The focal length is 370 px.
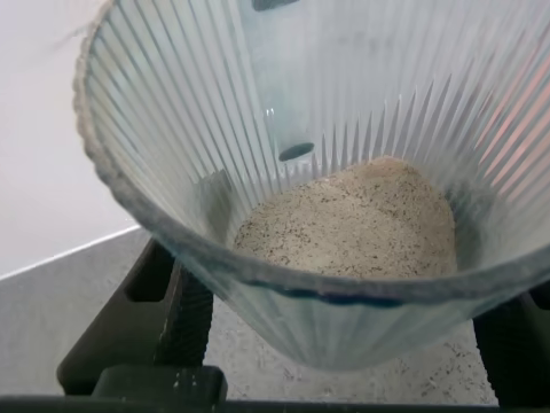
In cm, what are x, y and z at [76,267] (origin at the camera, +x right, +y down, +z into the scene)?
(-27.5, 8.5, 53.5)

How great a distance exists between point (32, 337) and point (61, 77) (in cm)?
36.4

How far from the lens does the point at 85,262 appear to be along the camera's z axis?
0.529m

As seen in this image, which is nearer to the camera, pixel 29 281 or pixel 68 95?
pixel 68 95

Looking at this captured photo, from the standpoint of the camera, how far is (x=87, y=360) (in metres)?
0.068

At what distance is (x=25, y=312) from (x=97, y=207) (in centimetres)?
21.4

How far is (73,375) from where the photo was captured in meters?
0.066

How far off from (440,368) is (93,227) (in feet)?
1.478

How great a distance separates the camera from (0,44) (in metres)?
0.308

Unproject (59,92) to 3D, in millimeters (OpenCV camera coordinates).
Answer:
(-192, -102, 344)

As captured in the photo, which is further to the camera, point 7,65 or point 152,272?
point 7,65

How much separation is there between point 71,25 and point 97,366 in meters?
0.311

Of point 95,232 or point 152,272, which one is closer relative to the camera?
point 152,272

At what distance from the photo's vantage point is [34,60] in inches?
12.56

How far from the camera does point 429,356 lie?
26.1cm

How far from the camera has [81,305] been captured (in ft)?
1.613

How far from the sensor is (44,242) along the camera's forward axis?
0.544 metres

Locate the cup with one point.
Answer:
[368, 137]
